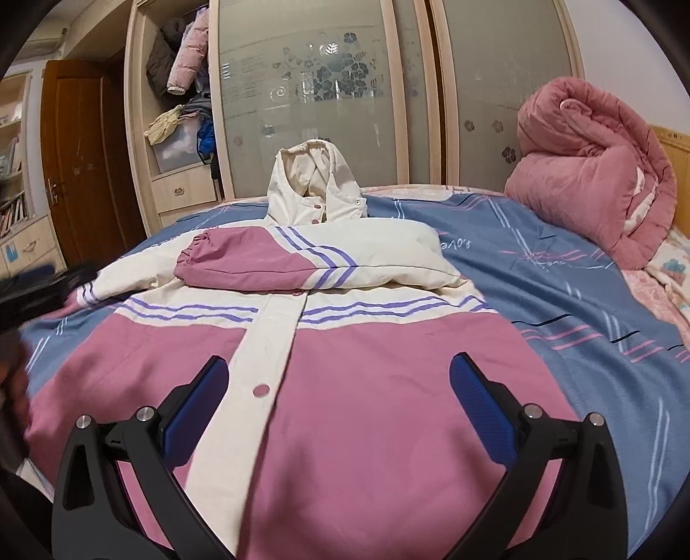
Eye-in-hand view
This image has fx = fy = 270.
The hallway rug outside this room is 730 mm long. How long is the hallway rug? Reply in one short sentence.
The hallway rug is 730 mm long.
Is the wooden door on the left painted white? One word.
No
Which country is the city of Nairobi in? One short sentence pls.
Nairobi is in Kenya.
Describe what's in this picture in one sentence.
A pink and white hooded jacket is laid out on a bed with a sleeve folded across it, with a rolled pink quilt, a wardrobe and a wooden door behind, and black gripper jaws in the foreground.
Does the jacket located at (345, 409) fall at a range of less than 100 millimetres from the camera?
nope
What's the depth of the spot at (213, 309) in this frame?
317 millimetres
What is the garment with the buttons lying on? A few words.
On a blue bed cover
